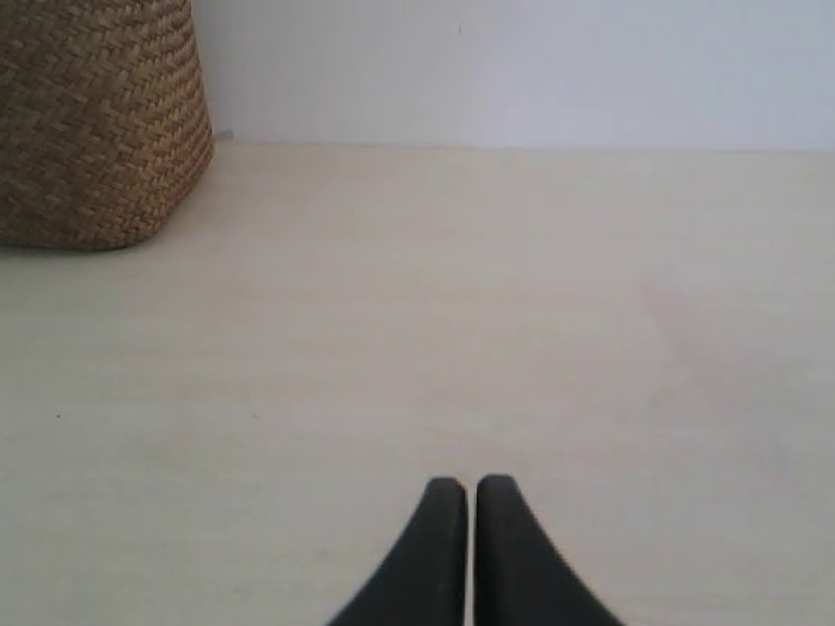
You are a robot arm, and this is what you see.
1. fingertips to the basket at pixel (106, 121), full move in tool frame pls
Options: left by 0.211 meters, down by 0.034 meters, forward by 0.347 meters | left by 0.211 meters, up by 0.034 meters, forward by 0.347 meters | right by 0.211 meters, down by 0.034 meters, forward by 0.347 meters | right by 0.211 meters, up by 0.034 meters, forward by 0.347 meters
left by 0.211 meters, up by 0.034 meters, forward by 0.347 meters
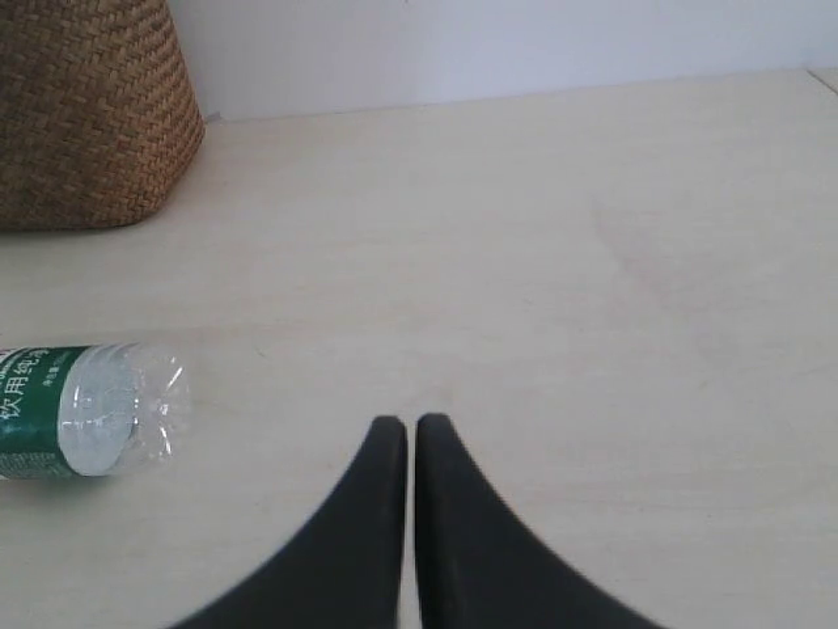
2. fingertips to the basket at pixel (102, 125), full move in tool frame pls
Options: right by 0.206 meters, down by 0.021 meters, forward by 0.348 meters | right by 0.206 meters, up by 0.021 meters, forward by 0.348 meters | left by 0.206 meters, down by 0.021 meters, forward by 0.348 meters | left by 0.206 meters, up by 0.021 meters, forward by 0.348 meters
left by 0.206 meters, up by 0.021 meters, forward by 0.348 meters
